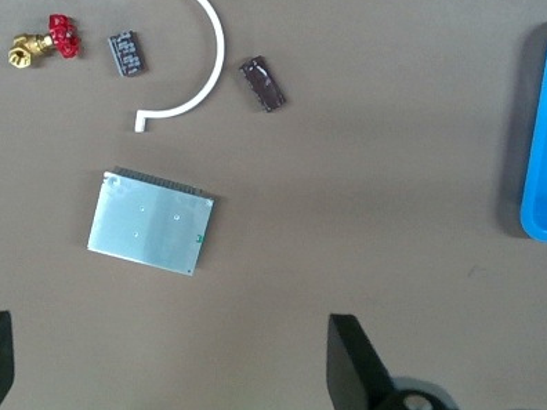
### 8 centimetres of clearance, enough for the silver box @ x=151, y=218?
no

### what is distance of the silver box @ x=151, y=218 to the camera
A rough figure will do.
approximately 63 centimetres

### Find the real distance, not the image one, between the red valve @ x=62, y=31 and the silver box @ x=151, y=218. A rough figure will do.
approximately 24 centimetres

